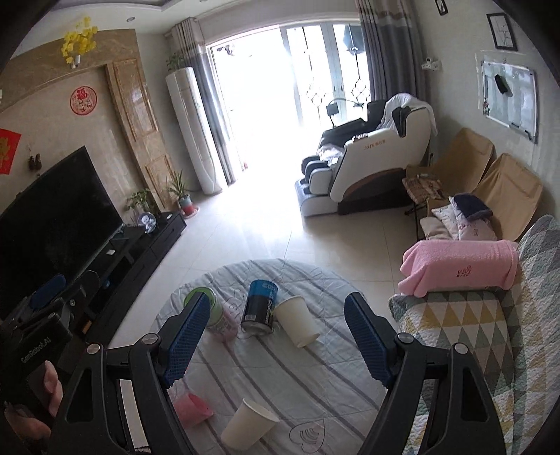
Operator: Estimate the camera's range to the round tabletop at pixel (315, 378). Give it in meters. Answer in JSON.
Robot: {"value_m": 0.34}
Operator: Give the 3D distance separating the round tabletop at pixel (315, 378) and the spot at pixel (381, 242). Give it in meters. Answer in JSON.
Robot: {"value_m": 1.46}
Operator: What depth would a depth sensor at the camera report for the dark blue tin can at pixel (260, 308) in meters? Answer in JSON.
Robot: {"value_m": 0.43}
